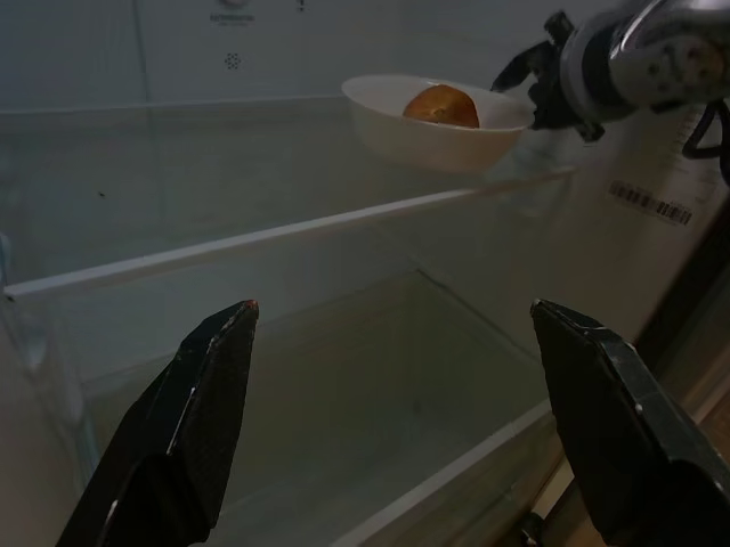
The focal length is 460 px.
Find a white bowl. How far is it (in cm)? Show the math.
Location: (441, 147)
Edges: (352, 109), (517, 139)
Span in the image = sqrt((517 - 352)**2 + (139 - 109)**2) = 168 px
True span ~ 13.1 cm
Depth = focal length * true span / span in the image = 460 * 13.1 / 168 = 35.9 cm
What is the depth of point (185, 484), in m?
0.068
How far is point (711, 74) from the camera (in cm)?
24.1
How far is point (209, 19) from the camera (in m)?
0.414
